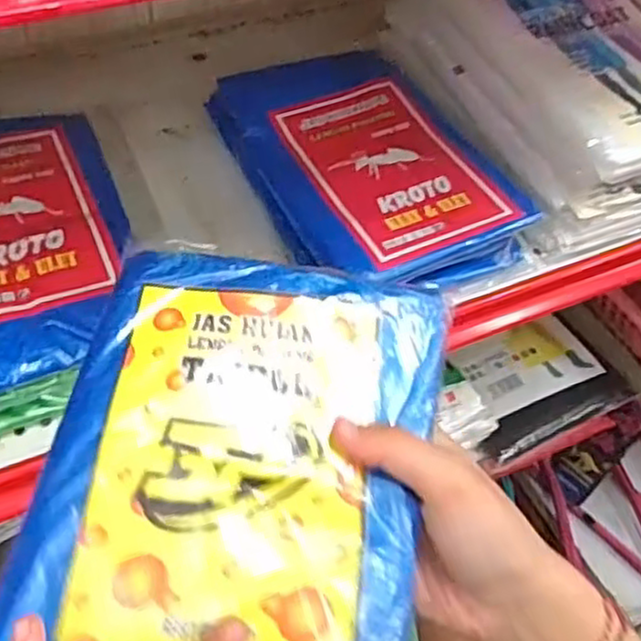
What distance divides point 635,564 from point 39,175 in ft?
3.144

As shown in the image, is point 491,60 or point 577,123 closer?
point 577,123

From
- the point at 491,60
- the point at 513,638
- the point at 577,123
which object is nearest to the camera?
the point at 513,638

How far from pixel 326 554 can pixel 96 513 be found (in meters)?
0.087

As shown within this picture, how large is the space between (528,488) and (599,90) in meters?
0.792

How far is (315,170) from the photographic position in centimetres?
44.3

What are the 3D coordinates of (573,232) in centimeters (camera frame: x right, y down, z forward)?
(15.3, -5.3, 43.8)

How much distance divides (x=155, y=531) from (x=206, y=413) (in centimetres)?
4.7

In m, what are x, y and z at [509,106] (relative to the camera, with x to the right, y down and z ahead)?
(0.118, -0.135, 0.448)

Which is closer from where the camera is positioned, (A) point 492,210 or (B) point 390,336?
(B) point 390,336

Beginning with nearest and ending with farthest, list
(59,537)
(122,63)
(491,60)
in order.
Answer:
(59,537) < (491,60) < (122,63)

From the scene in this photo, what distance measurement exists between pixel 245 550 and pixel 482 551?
0.288 ft

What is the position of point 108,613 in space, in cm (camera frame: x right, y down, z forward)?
(-7.5, 10.2, 26.1)

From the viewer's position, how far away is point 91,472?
0.280m

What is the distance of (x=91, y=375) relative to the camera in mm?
300

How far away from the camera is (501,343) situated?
0.760 m

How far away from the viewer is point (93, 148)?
43.9 cm

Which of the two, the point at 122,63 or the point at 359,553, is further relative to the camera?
the point at 122,63

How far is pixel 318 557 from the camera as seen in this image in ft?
0.900

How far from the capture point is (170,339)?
30.4cm

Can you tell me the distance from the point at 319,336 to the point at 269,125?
0.206 meters

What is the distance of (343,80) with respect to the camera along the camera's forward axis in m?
0.491

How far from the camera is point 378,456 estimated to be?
0.920 feet
